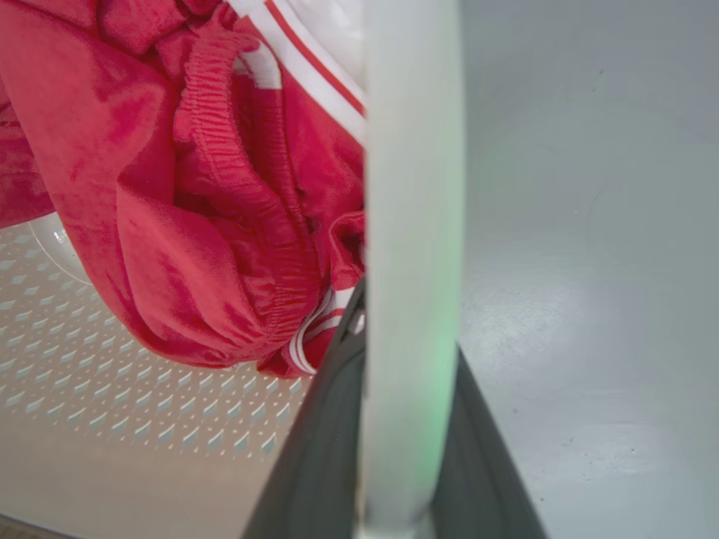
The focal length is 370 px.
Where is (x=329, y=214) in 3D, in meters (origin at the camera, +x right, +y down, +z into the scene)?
(-0.013, -0.025, 0.169)

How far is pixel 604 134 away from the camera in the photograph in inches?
7.25

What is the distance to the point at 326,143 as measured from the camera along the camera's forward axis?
16.0 cm

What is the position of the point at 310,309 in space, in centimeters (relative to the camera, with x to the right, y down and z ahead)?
(-2.3, 1.8, 17.6)

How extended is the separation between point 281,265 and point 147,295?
0.06 metres

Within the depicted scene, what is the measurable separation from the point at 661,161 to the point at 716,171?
1.15 inches

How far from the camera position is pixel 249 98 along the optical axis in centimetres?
16.2

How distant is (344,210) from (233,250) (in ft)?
0.16

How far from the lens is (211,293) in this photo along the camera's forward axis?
15.8 cm

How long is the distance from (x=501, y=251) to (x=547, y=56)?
10.5cm

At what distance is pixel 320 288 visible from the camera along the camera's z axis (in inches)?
6.99

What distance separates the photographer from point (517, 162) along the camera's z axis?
200mm

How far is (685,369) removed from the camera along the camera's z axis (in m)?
0.21

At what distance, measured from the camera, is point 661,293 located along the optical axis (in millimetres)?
206

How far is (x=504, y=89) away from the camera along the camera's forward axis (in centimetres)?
18.7

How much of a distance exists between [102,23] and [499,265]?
0.23 meters

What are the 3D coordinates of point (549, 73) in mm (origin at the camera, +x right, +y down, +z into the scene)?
(96, -100, 179)

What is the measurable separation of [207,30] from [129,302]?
4.93 inches
